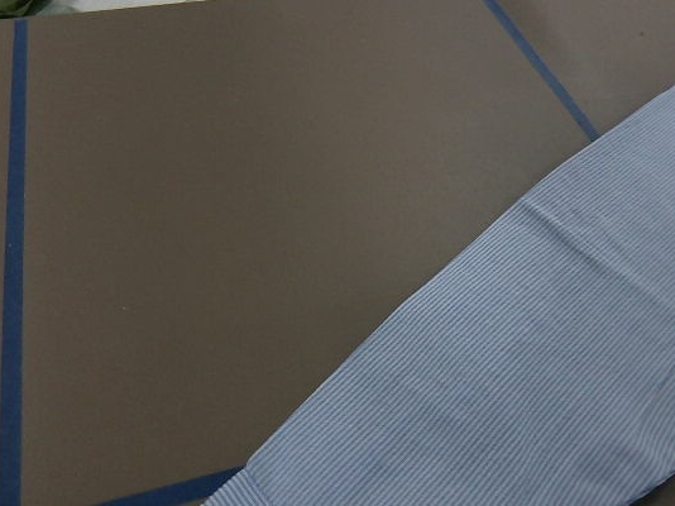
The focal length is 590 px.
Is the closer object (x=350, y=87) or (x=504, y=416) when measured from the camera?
(x=504, y=416)

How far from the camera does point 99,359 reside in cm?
30.8

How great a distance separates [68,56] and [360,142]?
23.4 centimetres

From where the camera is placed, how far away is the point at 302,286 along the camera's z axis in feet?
1.13

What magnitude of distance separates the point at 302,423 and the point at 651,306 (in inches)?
8.71

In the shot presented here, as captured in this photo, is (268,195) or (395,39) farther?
(395,39)

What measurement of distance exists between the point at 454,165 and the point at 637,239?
0.426 feet

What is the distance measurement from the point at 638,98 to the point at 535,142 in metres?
0.12

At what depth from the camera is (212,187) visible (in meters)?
0.38

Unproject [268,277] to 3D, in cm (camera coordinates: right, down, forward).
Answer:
(-4.0, 1.4, 34.6)

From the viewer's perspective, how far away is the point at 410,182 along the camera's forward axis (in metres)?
0.40

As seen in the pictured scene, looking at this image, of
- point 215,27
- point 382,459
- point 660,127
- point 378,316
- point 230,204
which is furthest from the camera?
point 215,27

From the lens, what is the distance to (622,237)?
0.38m

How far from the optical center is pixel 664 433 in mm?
305

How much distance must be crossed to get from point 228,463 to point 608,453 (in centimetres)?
19.0

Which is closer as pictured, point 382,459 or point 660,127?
point 382,459

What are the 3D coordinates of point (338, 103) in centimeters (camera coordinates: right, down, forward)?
(0.1, -11.2, 44.1)

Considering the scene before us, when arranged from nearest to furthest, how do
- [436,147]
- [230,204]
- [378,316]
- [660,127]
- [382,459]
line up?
[382,459] → [378,316] → [230,204] → [436,147] → [660,127]

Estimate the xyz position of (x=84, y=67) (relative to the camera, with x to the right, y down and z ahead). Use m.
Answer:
(-0.190, -0.139, 0.444)

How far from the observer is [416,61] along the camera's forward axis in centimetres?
47.8

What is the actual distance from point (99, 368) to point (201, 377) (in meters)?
0.05

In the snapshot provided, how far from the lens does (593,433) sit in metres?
0.30

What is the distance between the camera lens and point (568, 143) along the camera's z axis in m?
0.43
